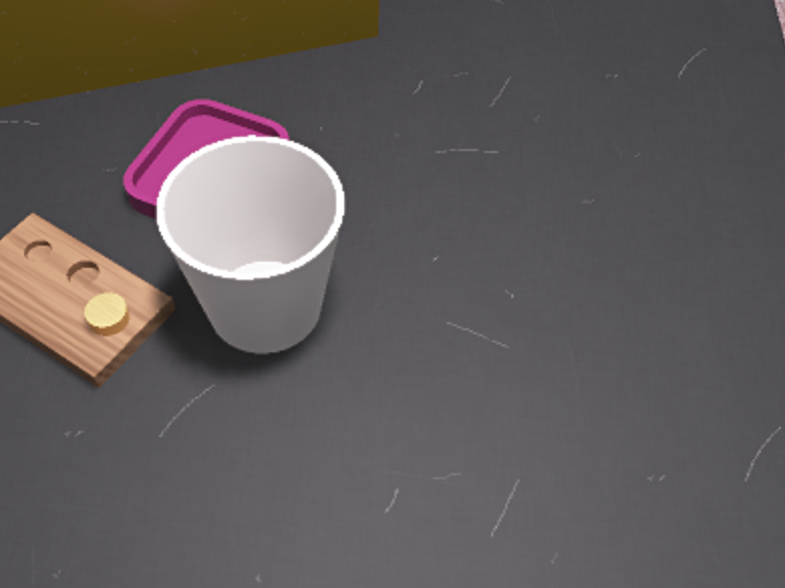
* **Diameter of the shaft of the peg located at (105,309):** 2.0 cm
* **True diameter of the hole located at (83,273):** 1.7 cm
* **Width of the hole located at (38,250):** 1.4 cm
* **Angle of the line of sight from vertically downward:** 36 degrees
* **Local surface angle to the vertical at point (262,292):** 9 degrees
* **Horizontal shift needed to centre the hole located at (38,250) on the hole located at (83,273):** 3.0 cm
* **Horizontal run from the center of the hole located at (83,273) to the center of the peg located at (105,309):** 3.4 cm
